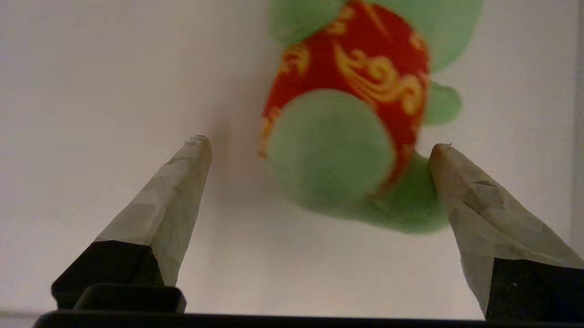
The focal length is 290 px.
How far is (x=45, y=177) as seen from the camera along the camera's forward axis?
0.151 m

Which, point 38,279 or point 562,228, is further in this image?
point 562,228

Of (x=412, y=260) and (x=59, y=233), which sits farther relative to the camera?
(x=412, y=260)

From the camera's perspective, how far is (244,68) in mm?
184

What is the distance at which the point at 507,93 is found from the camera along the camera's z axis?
22.8cm

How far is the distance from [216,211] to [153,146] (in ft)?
0.168

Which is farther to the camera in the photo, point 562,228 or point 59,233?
point 562,228

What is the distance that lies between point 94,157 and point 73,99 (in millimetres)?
33

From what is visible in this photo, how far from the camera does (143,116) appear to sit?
0.166m

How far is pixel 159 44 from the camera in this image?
0.563 ft

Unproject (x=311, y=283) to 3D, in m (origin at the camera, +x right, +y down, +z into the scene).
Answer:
(0.011, 0.075, 0.185)

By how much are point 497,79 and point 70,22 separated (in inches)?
11.27

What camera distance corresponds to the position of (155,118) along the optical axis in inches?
6.60

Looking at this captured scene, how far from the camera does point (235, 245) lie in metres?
0.174

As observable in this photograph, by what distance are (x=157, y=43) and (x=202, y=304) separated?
154mm

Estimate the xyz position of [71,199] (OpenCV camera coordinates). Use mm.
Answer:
(-117, 18, 153)

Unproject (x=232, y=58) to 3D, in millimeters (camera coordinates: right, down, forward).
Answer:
(-39, -66, 183)

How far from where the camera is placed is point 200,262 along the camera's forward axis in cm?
16.8

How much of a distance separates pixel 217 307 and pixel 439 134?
0.615 ft

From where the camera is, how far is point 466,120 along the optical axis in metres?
0.221

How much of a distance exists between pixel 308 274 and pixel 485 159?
0.528 feet
